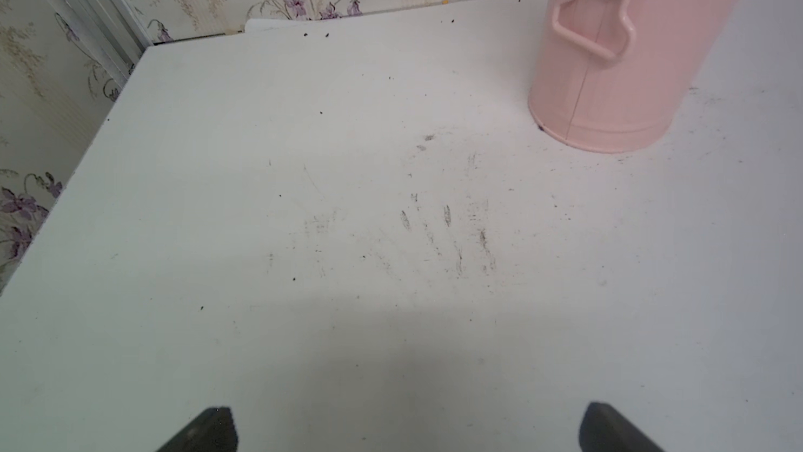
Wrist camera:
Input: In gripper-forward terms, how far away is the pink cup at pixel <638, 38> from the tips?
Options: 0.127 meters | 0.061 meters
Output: 0.127 meters
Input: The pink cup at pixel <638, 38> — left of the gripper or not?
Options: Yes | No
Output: No
